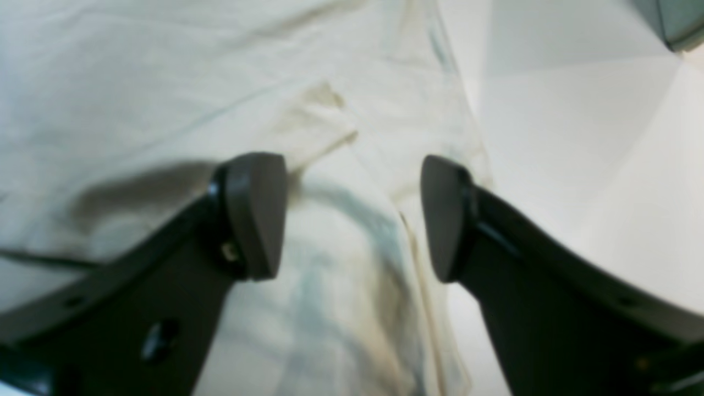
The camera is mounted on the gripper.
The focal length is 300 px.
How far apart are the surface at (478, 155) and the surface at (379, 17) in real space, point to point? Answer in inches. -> 5.0
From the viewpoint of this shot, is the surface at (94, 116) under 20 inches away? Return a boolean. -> true
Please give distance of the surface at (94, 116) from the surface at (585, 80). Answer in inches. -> 13.8
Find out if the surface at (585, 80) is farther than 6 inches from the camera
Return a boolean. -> true
